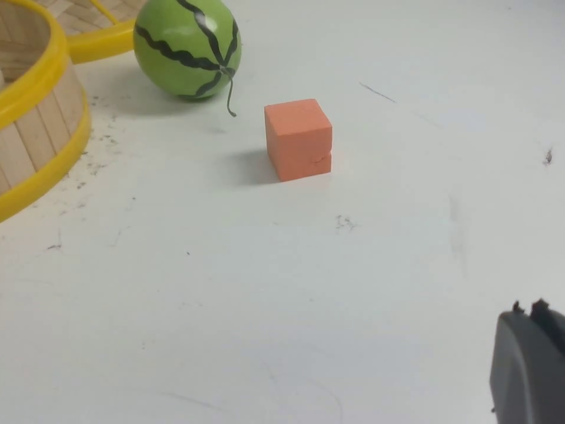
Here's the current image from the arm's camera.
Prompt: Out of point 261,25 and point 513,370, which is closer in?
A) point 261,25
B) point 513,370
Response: B

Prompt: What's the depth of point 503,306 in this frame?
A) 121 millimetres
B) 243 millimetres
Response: B

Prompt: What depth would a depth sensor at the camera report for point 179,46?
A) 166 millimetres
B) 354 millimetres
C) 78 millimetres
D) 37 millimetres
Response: B

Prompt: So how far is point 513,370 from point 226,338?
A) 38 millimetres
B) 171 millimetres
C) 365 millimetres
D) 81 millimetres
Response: B

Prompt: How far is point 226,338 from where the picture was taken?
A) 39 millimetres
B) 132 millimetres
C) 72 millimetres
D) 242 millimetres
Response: D

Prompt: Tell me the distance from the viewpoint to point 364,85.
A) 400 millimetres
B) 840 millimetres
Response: A

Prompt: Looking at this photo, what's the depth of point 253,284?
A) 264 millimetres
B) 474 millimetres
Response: A

